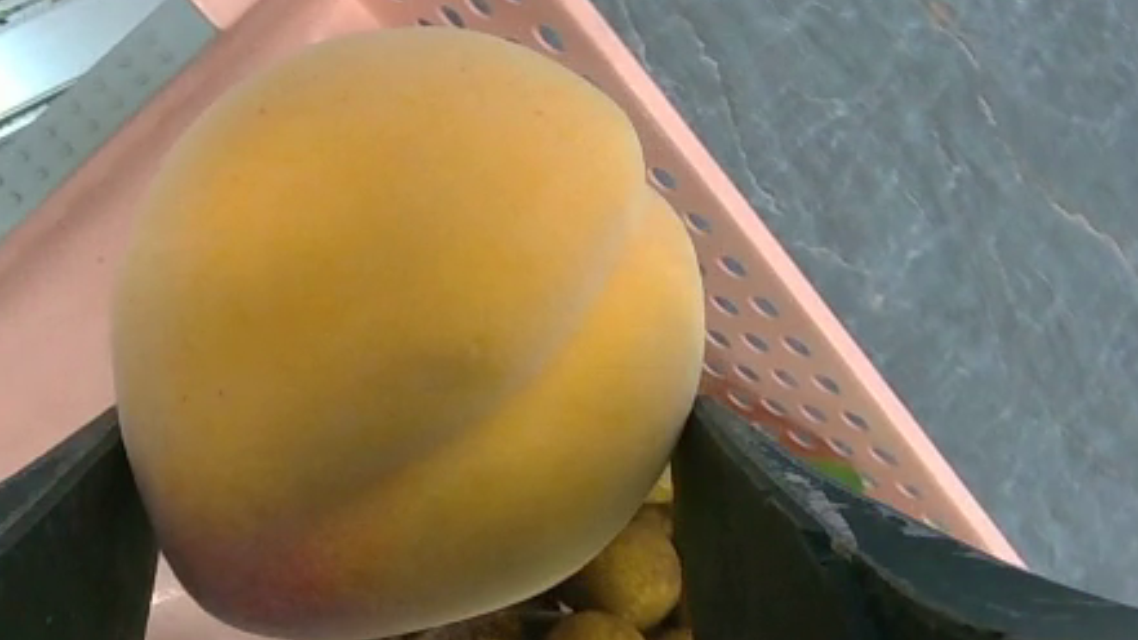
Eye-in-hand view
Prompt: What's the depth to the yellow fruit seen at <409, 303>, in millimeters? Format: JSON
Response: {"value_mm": 103}

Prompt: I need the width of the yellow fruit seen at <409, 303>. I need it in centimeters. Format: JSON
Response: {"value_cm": 6.9}

